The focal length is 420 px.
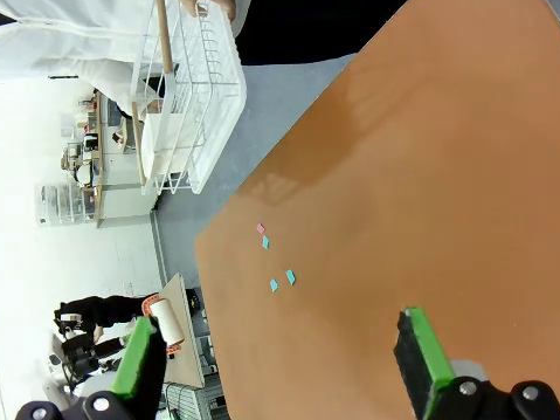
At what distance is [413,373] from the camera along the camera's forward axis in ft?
0.374

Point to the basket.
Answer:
(186,87)

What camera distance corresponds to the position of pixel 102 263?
3.641 m

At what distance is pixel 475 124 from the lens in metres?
0.416

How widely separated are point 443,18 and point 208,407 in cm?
180.7

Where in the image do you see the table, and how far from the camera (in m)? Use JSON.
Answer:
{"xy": [461, 157], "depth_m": 0.438}

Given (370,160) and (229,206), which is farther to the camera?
(229,206)

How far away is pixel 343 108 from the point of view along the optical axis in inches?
25.07

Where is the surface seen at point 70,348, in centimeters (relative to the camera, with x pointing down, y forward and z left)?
(30.7, 83.8, 47.2)

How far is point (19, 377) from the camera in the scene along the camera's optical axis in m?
2.873

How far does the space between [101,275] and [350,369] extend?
3.446 meters

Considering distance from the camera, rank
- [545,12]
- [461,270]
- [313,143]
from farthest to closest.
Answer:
[313,143] → [461,270] → [545,12]

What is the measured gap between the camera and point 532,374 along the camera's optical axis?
1.146ft

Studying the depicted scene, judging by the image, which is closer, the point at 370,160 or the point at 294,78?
the point at 370,160

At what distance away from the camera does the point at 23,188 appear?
351.7 cm

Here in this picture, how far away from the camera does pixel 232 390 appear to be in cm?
117.0

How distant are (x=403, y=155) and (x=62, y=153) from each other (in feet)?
13.228

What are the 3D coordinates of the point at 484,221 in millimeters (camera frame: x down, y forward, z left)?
(11, 412, -216)

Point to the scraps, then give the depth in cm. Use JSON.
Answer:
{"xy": [275, 286], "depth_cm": 88.1}

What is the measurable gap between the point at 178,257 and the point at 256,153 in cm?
182.4
